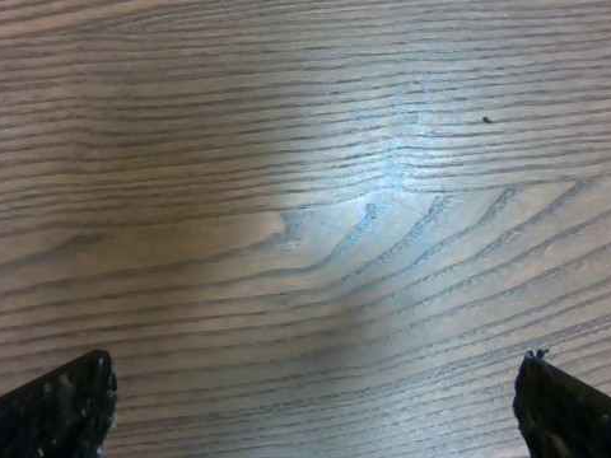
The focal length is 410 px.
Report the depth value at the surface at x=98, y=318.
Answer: 17.7 cm
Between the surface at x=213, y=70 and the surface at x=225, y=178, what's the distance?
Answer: 4.4 cm
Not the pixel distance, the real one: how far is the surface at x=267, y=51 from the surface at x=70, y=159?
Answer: 9.2 cm
